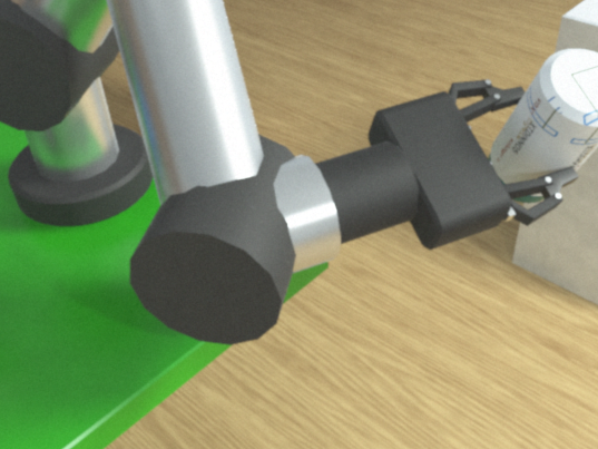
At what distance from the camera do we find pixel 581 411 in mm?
1468

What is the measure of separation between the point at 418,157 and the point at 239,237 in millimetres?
164

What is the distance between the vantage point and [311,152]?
2.252 metres

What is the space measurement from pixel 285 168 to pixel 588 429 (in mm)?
1207

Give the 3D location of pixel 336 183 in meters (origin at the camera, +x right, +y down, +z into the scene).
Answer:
(0.027, -0.029, 0.495)

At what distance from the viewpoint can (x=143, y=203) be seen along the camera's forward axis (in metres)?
0.693

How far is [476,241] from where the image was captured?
1.889 metres

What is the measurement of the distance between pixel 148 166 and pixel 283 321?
1050 millimetres

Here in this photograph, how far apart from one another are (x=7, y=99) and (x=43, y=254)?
5.57 inches

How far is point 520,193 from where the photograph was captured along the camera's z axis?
1.782 ft

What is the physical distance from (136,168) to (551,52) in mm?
2357

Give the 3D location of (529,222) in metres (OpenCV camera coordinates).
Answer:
(0.175, -0.002, 0.534)

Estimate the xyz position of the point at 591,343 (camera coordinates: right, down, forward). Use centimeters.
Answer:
(66.8, 27.2, 160.4)

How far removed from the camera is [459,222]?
1.663 feet

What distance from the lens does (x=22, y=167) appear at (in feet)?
2.261

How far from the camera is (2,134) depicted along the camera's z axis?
2.643ft

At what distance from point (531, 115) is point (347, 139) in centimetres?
177.0

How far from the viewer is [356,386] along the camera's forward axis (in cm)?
154.6
